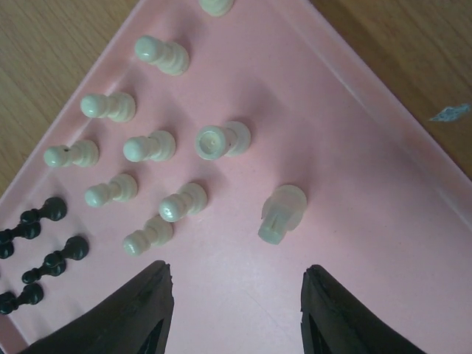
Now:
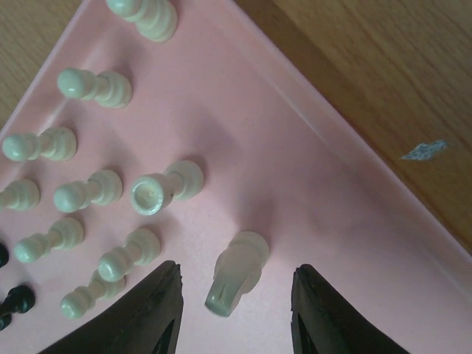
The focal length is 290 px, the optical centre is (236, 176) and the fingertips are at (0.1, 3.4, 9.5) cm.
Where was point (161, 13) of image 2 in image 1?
out of view
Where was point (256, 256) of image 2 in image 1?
[298, 201]
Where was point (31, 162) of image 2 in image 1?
[94, 124]
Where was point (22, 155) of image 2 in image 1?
[95, 112]
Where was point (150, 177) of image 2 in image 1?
[214, 127]
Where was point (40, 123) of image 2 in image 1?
[105, 89]
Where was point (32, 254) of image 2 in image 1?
[99, 200]
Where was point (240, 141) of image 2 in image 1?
[286, 105]
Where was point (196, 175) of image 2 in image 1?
[246, 133]
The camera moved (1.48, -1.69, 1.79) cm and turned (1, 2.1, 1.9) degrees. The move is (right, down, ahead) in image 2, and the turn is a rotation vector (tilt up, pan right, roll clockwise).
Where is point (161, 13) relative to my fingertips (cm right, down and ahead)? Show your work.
Same point in image 1: out of view, so can't triangulate
Estimated depth ≈ 10.5 cm
Right of the camera = (x - centre x) * depth / focal length = (161 - 236) * 10.5 / 290 = -2.7 cm
Down from the camera = (y - centre y) * depth / focal length = (13 - 176) * 10.5 / 290 = -5.9 cm
From the fingertips = (right, down, depth) - fingertips = (-2.7, -5.9, 10.5) - (0.1, 3.4, 9.5) = (-2.8, -9.3, 1.0) cm
Between the fingers? no
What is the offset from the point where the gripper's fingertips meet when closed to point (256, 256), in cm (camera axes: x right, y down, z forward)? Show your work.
Same point in image 1: (298, 201)
Lens distortion: small
With the camera's turn undone = (298, 201) rotated by (-1, -2.1, -1.9) degrees = (288, 204)
Shift in y = 204 - 256 = -52 px
Pixels from centre = 204 - 176 = 28 px
Depth = (focal length * move down - pixels from centre * move ahead) / shift = (290 * (-1.69) - 28 * 1.79) / (-52) = (-490.1 - 50.12) / (-52) = -540.22 / (-52) = 10.4 cm
Right of the camera = (x - centre x) * depth / focal length = (256 - 236) * 10.4 / 290 = 0.7 cm
Down from the camera = (y - centre y) * depth / focal length = (256 - 176) * 10.4 / 290 = 2.9 cm
From the fingertips = (right, down, depth) - fingertips = (0.7, 2.9, 10.4) - (0.1, 3.4, 9.5) = (0.6, -0.5, 0.9) cm
Between the fingers? maybe
